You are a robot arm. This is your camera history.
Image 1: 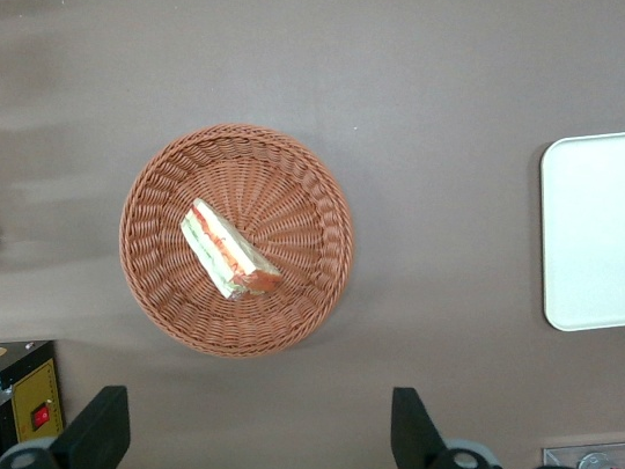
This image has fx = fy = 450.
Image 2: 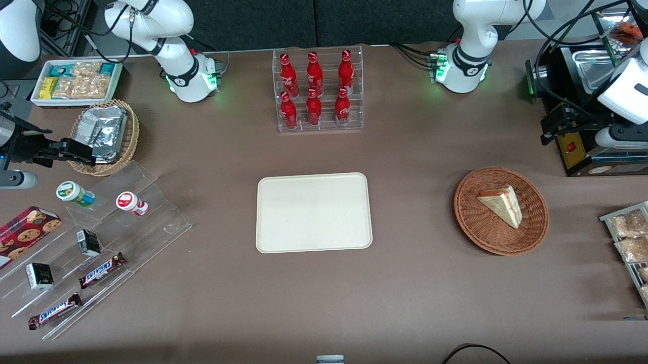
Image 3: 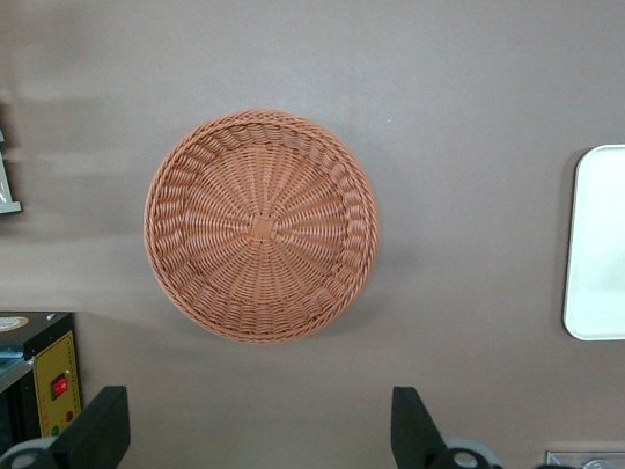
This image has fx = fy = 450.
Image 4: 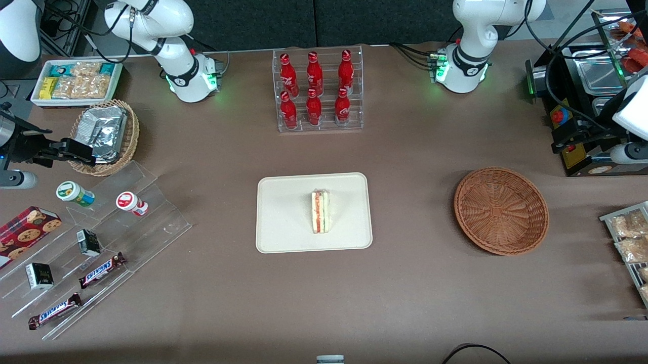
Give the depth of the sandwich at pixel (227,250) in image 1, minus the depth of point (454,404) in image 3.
-14.1 centimeters.

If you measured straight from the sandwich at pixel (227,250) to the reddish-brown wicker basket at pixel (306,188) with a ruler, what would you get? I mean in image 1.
~14.3 centimeters.

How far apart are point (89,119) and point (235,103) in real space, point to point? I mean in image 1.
~19.6 centimeters.

